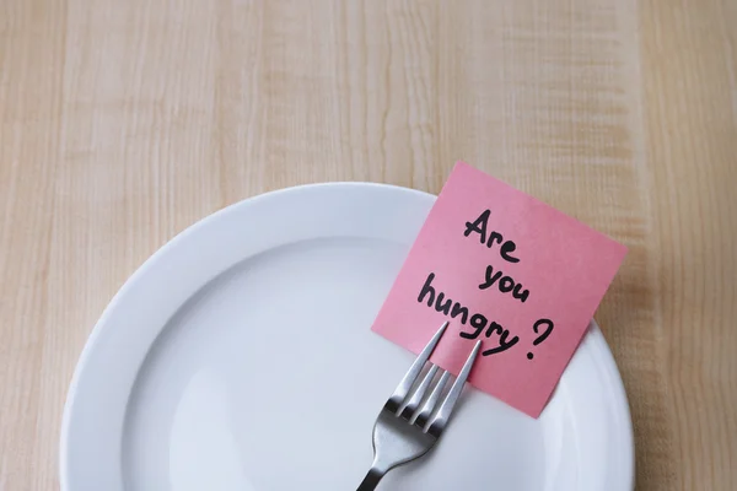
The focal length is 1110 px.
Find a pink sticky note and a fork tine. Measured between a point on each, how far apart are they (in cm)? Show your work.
Pink sticky note: pixel (500, 287), depth ≈ 44.6 cm
Fork tine: pixel (453, 394), depth ≈ 43.9 cm
Offset across the image ≈ 4.6 cm
Depth offset = 44.6 - 43.9 = 0.7 cm
Straight-line distance = √(offset across the image² + depth offset²) = √(4.6² + 0.7²) = 4.7 cm
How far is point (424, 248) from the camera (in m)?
0.45
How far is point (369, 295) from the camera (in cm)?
45.5
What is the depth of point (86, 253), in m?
0.47
